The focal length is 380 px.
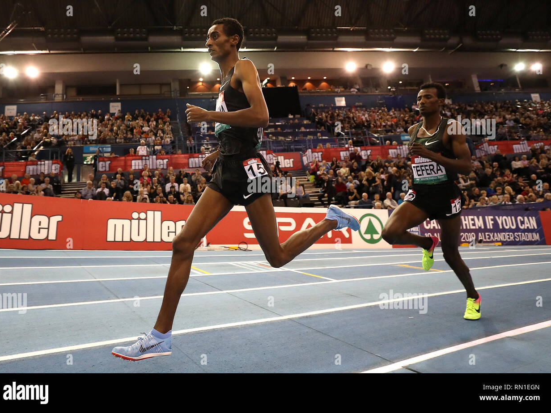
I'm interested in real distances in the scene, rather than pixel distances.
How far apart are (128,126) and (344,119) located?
14.8m

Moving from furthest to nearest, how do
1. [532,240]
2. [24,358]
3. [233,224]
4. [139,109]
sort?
[139,109], [532,240], [233,224], [24,358]

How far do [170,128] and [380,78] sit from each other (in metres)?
20.0

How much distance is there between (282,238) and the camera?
11.7 metres

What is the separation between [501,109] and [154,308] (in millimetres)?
34626

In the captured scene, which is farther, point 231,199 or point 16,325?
point 16,325

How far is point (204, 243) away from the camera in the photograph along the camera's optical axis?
11.3 metres

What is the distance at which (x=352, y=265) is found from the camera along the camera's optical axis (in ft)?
26.8

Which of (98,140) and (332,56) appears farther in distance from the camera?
(332,56)

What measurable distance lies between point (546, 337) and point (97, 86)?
35.1 meters

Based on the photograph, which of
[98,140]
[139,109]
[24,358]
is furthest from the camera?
[139,109]

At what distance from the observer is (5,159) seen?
58.9 ft

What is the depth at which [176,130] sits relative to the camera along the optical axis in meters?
26.5

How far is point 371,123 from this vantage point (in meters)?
27.5

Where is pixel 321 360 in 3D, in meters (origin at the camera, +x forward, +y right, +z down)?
(2.72, 0.33, 1.10)

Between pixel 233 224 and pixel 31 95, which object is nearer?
pixel 233 224

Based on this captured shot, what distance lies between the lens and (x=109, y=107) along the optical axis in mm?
27854

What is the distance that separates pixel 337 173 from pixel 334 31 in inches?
660

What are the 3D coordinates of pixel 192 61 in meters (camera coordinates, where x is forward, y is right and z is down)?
(30.54, -6.73, -11.72)

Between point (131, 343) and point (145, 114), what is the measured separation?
25.9m

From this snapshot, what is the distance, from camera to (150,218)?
432 inches

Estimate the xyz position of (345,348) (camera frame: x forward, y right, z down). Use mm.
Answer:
(2975, 549, 1110)

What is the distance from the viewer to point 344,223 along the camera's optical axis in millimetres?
3452
